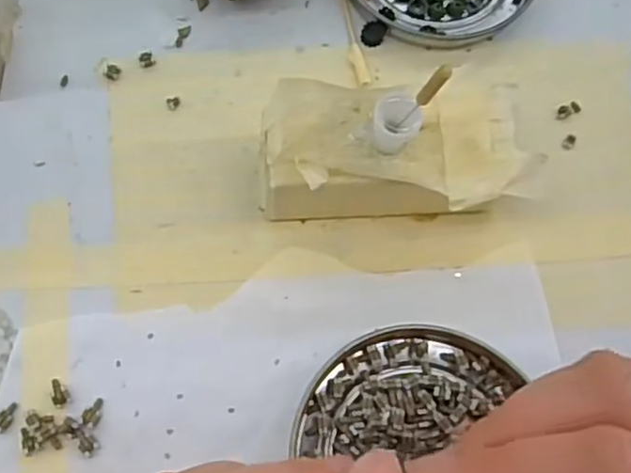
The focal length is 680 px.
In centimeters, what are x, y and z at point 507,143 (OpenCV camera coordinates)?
(6.0, -3.0, 21.8)

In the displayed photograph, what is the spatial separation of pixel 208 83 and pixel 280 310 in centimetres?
9.2

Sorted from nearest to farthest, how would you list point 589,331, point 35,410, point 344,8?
point 35,410 → point 589,331 → point 344,8

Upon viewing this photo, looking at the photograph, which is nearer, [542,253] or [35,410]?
[35,410]

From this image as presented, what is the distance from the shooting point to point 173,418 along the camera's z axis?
0.217 meters

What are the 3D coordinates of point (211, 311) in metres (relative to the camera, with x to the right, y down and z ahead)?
(-0.035, 0.025, 0.228)

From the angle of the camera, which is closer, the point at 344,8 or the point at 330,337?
the point at 330,337

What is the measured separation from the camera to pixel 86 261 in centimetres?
23.0

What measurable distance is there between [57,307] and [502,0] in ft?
0.676

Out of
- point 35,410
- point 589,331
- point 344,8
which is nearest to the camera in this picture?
point 35,410

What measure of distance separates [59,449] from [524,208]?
6.79 inches

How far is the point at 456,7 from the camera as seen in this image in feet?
0.881

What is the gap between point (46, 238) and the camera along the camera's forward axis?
232mm

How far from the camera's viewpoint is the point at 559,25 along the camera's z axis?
269mm

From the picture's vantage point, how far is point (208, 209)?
23.7cm

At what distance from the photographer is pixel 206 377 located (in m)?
0.222

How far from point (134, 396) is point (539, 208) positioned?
151 mm

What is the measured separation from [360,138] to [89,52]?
0.388 feet

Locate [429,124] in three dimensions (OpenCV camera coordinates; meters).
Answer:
(0.036, -0.036, 0.217)

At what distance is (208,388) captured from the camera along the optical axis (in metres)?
0.221

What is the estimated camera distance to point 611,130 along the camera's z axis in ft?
0.841

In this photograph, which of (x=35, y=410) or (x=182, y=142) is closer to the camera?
(x=35, y=410)

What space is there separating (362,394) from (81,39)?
17.0cm
